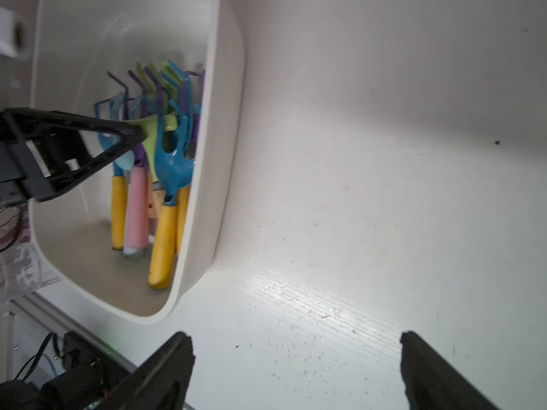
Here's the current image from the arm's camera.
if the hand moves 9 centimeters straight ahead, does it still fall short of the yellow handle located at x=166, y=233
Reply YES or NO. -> YES
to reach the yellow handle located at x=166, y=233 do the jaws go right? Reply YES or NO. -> NO
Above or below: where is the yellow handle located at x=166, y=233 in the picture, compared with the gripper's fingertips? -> above
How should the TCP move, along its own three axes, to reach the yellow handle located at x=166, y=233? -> 15.2 centimeters left, then 6.3 centimeters down, then 17.9 centimeters forward
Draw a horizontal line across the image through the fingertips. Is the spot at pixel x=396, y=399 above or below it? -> below
